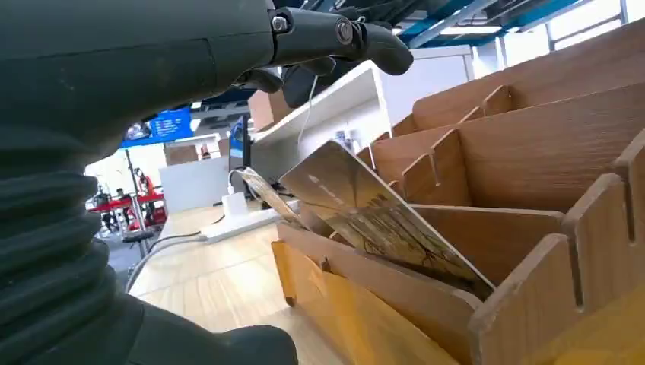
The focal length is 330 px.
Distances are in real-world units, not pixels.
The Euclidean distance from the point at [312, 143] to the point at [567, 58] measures 102.8 cm.
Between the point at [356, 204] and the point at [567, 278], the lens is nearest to the point at [567, 278].
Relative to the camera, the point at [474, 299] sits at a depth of 8.1 cm.
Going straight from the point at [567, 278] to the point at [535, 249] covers 1.1 cm.
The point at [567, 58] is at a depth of 17.5 cm.
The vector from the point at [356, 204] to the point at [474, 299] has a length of 4.1 cm.
